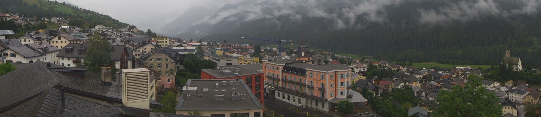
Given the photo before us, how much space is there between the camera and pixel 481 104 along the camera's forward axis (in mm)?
11763

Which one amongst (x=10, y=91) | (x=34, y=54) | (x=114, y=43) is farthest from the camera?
(x=114, y=43)

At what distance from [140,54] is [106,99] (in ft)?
158

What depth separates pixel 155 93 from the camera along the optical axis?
115 ft

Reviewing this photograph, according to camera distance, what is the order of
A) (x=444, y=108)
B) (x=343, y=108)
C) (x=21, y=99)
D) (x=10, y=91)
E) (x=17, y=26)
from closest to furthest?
(x=444, y=108)
(x=21, y=99)
(x=10, y=91)
(x=343, y=108)
(x=17, y=26)

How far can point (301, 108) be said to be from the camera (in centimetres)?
4610

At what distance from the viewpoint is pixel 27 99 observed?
43.1 feet

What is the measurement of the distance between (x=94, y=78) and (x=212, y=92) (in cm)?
710

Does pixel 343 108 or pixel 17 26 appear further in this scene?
pixel 17 26

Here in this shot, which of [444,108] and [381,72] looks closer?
[444,108]

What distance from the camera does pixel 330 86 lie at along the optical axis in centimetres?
4481

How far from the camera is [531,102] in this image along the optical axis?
210 ft

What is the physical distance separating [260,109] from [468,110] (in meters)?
16.0

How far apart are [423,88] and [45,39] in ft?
197

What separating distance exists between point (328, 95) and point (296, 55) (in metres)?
19.8

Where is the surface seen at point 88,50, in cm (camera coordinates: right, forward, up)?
(-1677, 4483, 85)

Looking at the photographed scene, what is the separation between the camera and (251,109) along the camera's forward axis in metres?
25.9

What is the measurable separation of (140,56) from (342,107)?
26.8m

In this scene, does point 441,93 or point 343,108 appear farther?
point 343,108

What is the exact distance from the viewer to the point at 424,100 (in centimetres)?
5887

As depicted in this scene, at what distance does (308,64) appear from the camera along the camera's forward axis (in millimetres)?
49193

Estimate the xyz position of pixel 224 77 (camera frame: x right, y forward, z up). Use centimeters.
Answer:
(-416, 4488, -184)

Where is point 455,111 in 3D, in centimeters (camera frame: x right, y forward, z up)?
(544, 1199, -157)
